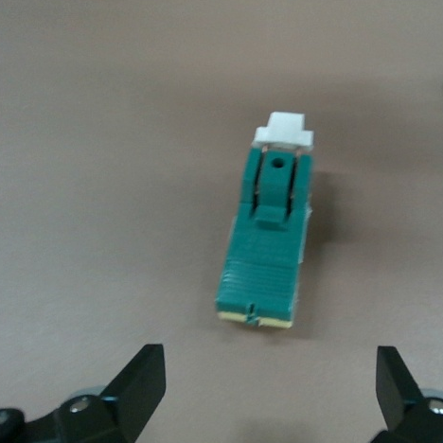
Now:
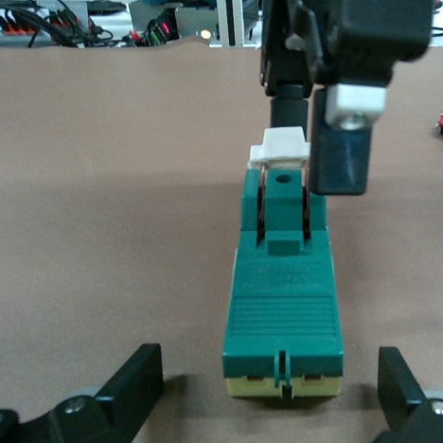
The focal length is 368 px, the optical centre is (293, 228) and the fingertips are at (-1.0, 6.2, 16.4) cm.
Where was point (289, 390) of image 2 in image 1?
[257, 322]
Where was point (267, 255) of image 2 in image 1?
[255, 227]
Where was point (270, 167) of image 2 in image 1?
[271, 146]
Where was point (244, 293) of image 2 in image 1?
[234, 258]
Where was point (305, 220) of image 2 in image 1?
[289, 199]
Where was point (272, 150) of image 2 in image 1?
[274, 134]
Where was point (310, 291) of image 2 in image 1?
[280, 262]
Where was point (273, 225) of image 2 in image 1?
[264, 200]
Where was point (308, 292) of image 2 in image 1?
[278, 262]
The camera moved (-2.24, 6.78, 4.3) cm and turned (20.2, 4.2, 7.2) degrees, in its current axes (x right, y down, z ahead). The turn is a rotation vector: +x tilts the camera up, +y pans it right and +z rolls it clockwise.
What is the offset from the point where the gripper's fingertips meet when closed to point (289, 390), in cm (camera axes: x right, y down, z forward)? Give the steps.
Match in image 1: (257, 322)
Lens distortion: small
Corrected for the turn = (257, 322) rotated by (-20.2, -4.2, -7.2) degrees = (244, 490)
Shift in y = 490 - 390 = 100 px
Pixels from centre = 490 - 228 = 262 px
Depth = (focal length * move down - pixels from centre * move ahead) / shift = (368 * 6.78 - 262 * 4.3) / 100 = (2495.04 - 1126.6) / 100 = 1368.44 / 100 = 13.7 cm
Right of the camera = (x - centre x) * depth / focal length = (289 - 293) * 13.7 / 368 = -0.1 cm
Down from the camera = (y - centre y) * depth / focal length = (390 - 228) * 13.7 / 368 = 6.0 cm
From the fingertips = (right, down, depth) - fingertips = (-0.1, 6.0, 13.7) - (-1.0, 6.2, 16.4) = (0.9, -0.2, -2.7) cm
Would the fingertips close on that exact spot? maybe
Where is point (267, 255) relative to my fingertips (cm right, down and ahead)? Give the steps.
Match in image 1: (255, 227)
Lens distortion: small
Corrected for the turn = (255, 227) rotated by (-20.2, -4.2, -7.2) degrees = (233, 370)
Shift in y = 370 - 255 = 115 px
Pixels from centre = 370 - 228 = 142 px
Depth = (focal length * move down - pixels from centre * move ahead) / shift = (368 * 6.78 - 142 * 4.3) / 115 = (2495.04 - 610.6) / 115 = 1884.44 / 115 = 16.4 cm
Right of the camera = (x - centre x) * depth / focal length = (267 - 293) * 16.4 / 368 = -1.2 cm
Down from the camera = (y - centre y) * depth / focal length = (255 - 228) * 16.4 / 368 = 1.2 cm
From the fingertips = (right, down, depth) - fingertips = (-1.2, 1.2, 16.4) - (-1.0, 6.2, 16.4) = (-0.2, -5.0, 0.0) cm
Would the fingertips close on that exact spot? no
